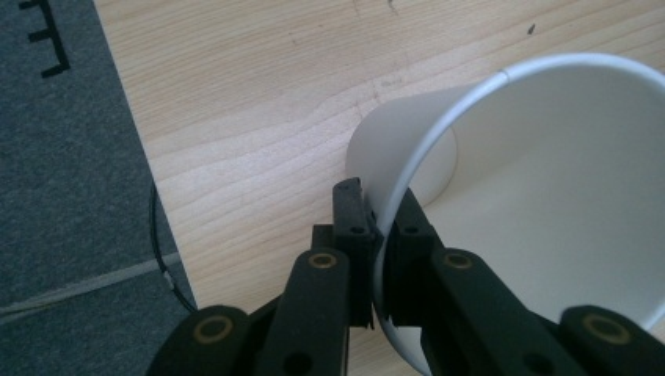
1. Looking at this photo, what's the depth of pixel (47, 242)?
Approx. 0.89 m.
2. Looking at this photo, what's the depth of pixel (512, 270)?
Approx. 0.16 m.
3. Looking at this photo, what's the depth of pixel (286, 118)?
Approx. 0.20 m.
